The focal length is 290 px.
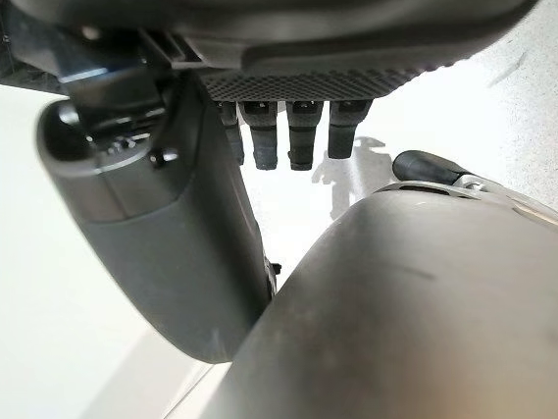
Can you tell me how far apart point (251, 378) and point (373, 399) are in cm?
2.7

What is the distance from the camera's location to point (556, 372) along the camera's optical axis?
66 millimetres

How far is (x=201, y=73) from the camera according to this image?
6.1 centimetres

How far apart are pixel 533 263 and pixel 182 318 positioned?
4.05 inches

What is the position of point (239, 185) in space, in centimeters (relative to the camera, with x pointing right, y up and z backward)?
(-0.8, 0.5, -6.3)

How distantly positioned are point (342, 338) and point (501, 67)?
714 mm

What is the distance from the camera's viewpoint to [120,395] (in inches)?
13.56

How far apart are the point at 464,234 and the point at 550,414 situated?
5.8cm

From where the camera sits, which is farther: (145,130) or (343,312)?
(343,312)

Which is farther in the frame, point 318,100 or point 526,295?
point 318,100

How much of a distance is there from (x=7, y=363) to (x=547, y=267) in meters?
0.381

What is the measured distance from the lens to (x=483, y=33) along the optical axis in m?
0.060

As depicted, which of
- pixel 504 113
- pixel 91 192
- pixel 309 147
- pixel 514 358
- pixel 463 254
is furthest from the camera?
pixel 504 113

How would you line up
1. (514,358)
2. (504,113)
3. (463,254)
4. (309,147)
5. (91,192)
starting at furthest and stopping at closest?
(504,113), (309,147), (463,254), (514,358), (91,192)

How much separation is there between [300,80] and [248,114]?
49mm

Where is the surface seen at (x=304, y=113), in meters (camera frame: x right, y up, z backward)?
(0.012, 0.047, -0.148)

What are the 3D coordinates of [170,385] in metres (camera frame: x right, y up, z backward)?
(-0.155, -0.249, -0.417)

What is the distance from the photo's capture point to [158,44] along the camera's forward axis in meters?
0.049

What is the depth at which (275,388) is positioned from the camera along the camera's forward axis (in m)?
0.065

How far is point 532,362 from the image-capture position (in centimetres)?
6.8

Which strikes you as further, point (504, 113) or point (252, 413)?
point (504, 113)

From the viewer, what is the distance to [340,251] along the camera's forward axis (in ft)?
0.340

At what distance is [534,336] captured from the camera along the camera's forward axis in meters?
0.074
